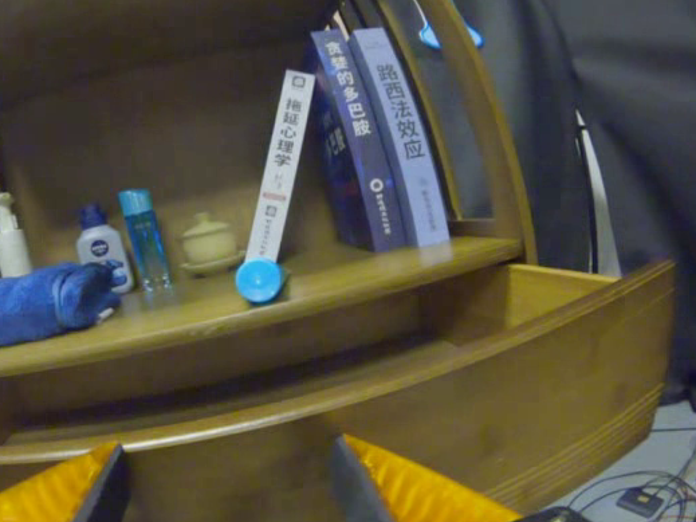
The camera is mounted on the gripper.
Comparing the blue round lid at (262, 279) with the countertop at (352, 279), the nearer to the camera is the blue round lid.
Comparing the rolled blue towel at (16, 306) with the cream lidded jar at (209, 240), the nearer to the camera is the rolled blue towel.
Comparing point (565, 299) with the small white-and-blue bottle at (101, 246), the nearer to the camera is point (565, 299).
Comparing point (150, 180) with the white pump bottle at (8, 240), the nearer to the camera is the white pump bottle at (8, 240).
